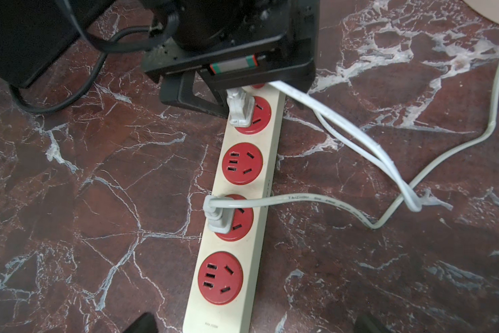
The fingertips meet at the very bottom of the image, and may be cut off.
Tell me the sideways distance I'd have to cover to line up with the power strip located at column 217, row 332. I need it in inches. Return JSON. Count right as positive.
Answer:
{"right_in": -1.1}
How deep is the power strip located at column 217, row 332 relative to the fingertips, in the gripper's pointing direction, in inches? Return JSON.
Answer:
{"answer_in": 1.8}
